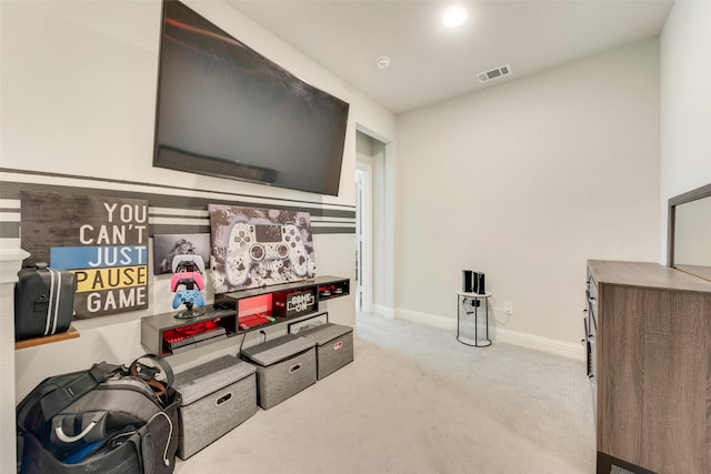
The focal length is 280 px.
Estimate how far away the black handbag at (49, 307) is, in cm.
107.3
